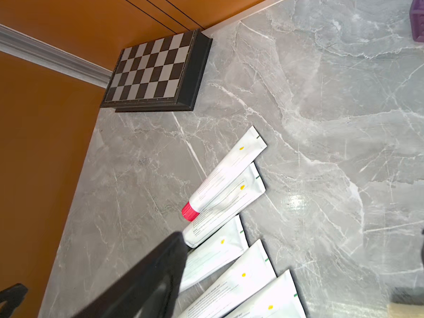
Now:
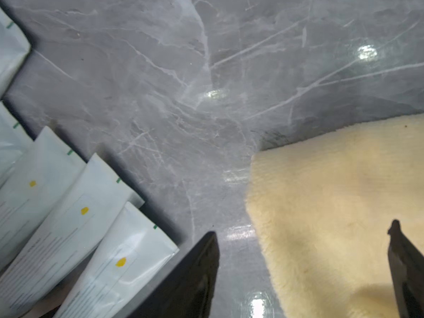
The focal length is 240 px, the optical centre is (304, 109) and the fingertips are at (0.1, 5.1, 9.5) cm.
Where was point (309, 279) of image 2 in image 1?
out of view
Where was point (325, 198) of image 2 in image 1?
out of view
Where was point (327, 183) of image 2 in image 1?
out of view
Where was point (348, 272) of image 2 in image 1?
out of view
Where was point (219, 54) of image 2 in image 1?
[370, 225]
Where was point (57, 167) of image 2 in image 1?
[258, 267]
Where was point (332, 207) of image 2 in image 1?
out of view
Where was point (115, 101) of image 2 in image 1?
[300, 234]
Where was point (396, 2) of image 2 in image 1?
out of view
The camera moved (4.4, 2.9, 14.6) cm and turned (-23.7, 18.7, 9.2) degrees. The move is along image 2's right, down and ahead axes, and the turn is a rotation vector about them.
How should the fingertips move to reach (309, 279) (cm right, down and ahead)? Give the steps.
In image 1: out of view, so can't triangulate
Depth ≈ 13.6 cm
Right of the camera ≈ 0.3 cm
Down from the camera ≈ 9.0 cm
Offset = (right, down, depth) − fingertips = (0.3, 9.0, 13.6) − (0.1, 5.1, 9.5) = (0.2, 3.9, 4.1) cm
Between the fingers? no
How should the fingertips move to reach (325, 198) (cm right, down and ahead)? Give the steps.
In image 1: out of view, so can't triangulate
Depth ≈ 13.2 cm
Right of the camera ≈ 1.1 cm
Down from the camera ≈ 4.6 cm
Offset = (right, down, depth) − fingertips = (1.1, 4.6, 13.2) − (0.1, 5.1, 9.5) = (1.0, -0.5, 3.7) cm
Between the fingers? no
